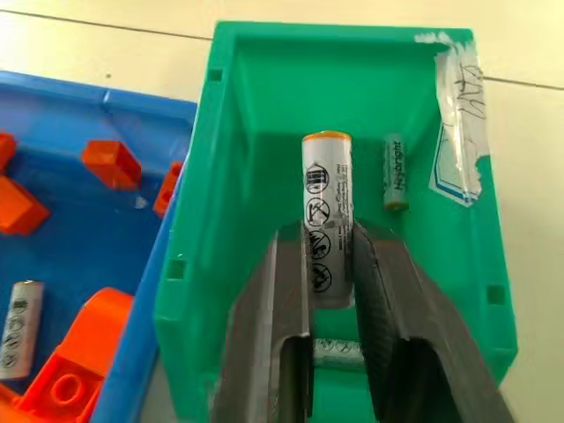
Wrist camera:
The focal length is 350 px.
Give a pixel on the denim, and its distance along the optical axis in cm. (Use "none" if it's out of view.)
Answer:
none
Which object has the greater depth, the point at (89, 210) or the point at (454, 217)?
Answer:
point at (89, 210)
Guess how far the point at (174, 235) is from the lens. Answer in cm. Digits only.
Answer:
12.1
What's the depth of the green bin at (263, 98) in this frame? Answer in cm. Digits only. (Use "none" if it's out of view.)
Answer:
19.5
